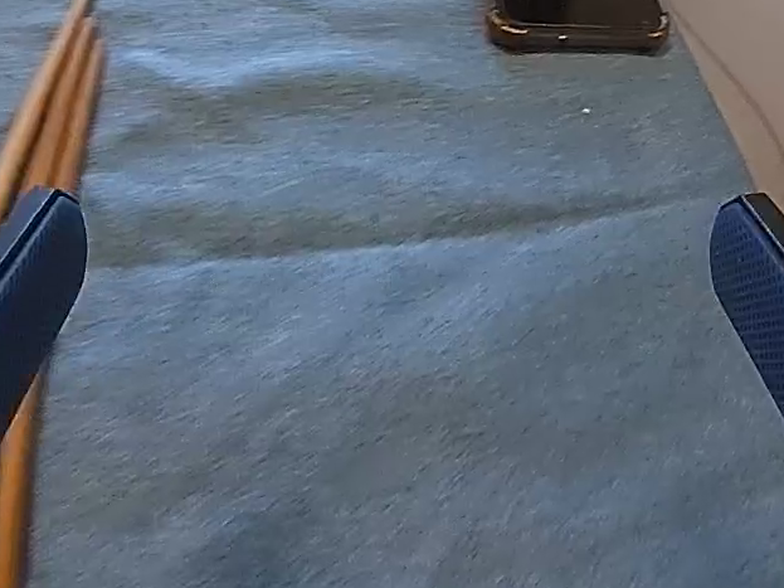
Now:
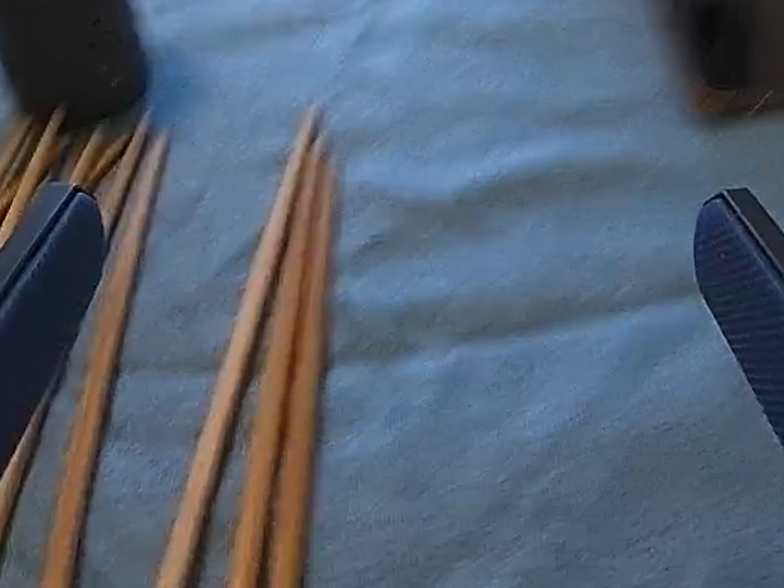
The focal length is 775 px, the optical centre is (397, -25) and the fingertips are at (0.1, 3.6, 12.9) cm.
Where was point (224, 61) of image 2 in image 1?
out of view
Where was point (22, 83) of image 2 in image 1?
out of view
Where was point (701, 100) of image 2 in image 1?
[501, 23]
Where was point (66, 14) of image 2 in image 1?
out of view
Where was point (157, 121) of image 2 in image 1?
out of view
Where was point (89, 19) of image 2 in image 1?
out of view
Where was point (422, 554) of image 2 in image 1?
[150, 484]
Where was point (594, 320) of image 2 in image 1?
[352, 246]
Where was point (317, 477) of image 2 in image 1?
[48, 385]
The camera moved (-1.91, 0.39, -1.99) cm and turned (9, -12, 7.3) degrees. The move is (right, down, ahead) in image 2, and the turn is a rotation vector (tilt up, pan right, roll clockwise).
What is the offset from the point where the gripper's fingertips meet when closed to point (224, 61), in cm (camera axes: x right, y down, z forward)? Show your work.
Match in image 1: out of view, so can't triangulate
Depth: about 37.5 cm
Right of the camera: about -8.6 cm
Down from the camera: about 4.2 cm
From the fingertips = (right, down, depth) - fingertips = (-8.6, 4.2, 37.5) - (0.1, 3.6, 12.9) = (-8.7, 0.6, 24.6) cm
Would the fingertips close on that exact spot? no
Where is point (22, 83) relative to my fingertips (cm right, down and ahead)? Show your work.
Match in image 1: out of view, so can't triangulate
Depth: about 31.7 cm
Right of the camera: about -16.9 cm
Down from the camera: about 4.9 cm
From the fingertips = (right, down, depth) - fingertips = (-16.9, 4.9, 31.7) - (0.1, 3.6, 12.9) = (-17.0, 1.3, 18.8) cm
Would the fingertips close on that exact spot? no
